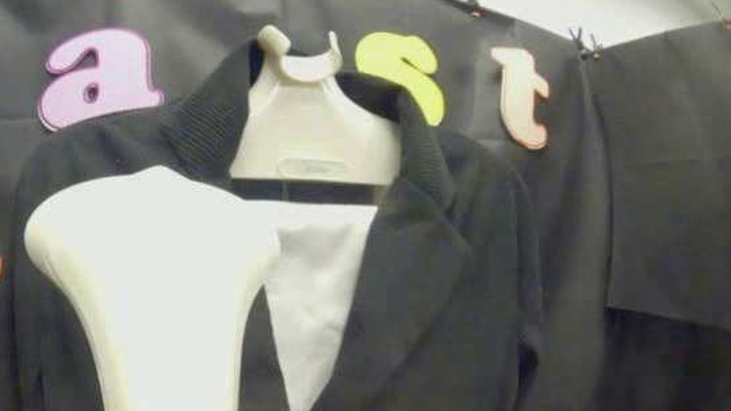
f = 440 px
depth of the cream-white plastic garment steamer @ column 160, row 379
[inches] About 3.7 inches from the camera.
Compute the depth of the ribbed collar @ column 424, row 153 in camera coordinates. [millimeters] 325 millimeters or so.
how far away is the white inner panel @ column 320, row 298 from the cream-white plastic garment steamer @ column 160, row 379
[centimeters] About 18.5 centimeters apart.
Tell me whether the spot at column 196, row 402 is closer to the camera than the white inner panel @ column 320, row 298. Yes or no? Yes.
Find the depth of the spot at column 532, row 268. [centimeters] Its depth is about 37.1 centimeters.
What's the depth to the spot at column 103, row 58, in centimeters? Somewhere near 70.0 centimeters.
